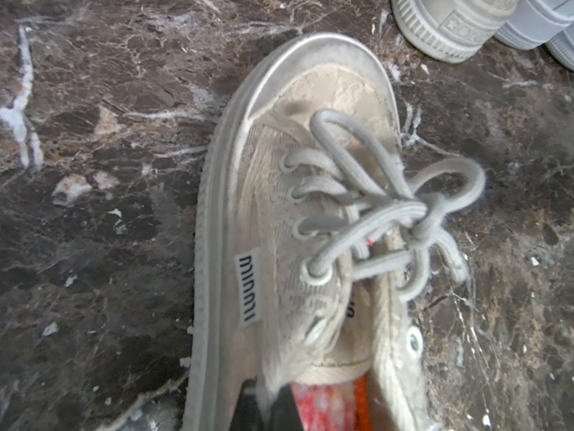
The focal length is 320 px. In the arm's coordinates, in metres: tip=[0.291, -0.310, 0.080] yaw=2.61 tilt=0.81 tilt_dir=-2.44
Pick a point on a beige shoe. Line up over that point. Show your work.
Beige shoe: at (305, 189)
Going straight down, the gripper lands at: (214, 361)
Gap right in the picture: about 0.013 m
Gap up in the picture: about 0.059 m
Picture right, in the arm's axes = (cos(yaw), sin(yaw)) = (cos(2.61), sin(2.61)) = (-0.862, 0.507)
Picture up, in the arm's axes = (-sin(yaw), cos(yaw)) = (-0.507, -0.862)
Move = gap right * picture right + gap up * picture up = 0.013 * (-0.862, 0.507) + 0.059 * (-0.507, -0.862) = (-0.041, -0.044) m
New position = tip + move = (0.291, -0.310) + (-0.041, -0.044) = (0.250, -0.354) m
Length of the move = sqrt((-0.041)^2 + (-0.044)^2) = 0.060 m
Lined up to begin with (within 0.02 m)? 0.060 >= 0.02, so no
